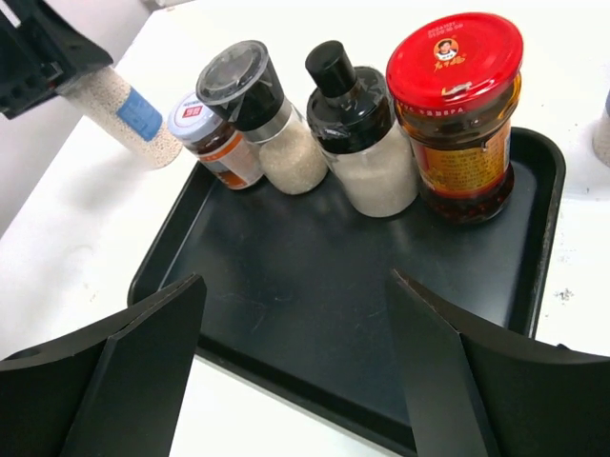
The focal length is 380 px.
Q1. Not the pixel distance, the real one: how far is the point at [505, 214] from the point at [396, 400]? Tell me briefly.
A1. The distance from the point at [505, 214] to the point at [396, 400] is 15.5 centimeters.

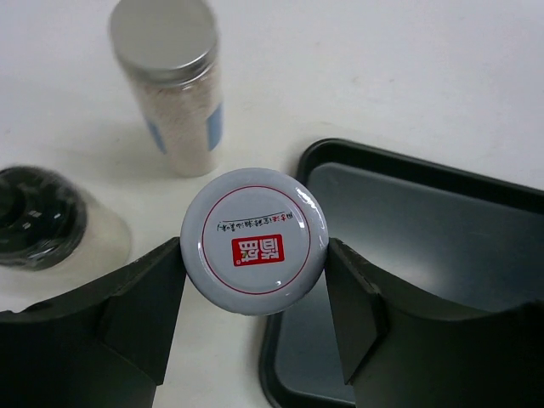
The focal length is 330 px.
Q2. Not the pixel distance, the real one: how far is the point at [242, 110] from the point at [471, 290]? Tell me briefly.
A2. The distance from the point at [242, 110] to the point at [471, 290] is 28.1 centimeters.

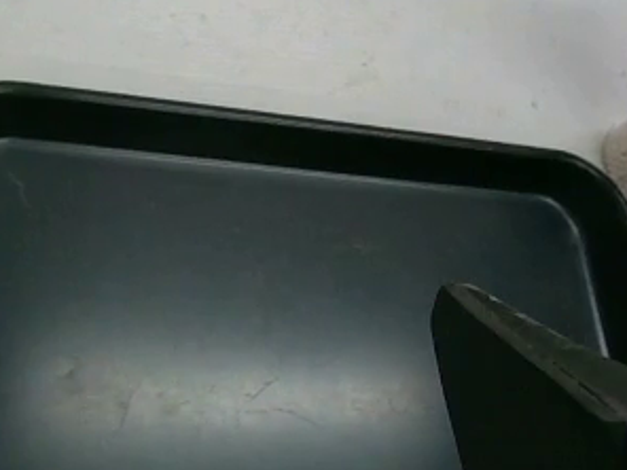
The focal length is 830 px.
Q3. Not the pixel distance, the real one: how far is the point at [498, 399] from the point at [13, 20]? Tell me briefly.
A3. The distance from the point at [498, 399] to the point at [13, 20] is 32.0 centimeters.

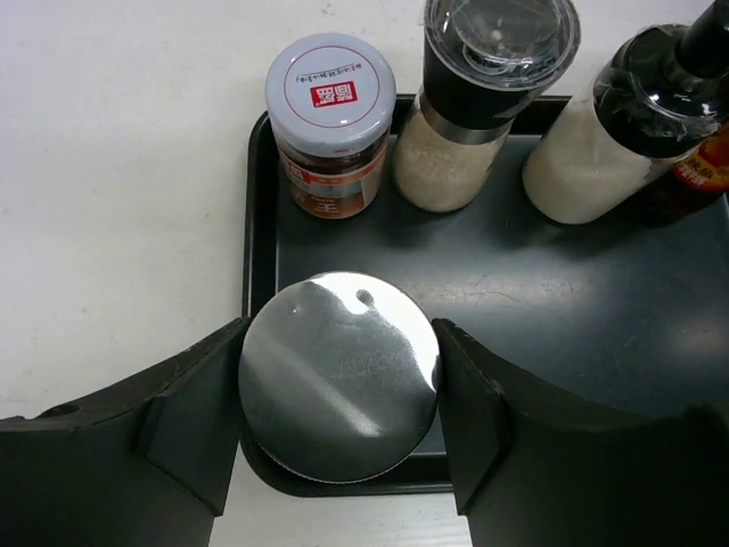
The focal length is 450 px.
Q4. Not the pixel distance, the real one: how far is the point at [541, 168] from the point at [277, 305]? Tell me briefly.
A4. The distance from the point at [541, 168] to the point at [277, 305] is 21.6 centimeters.

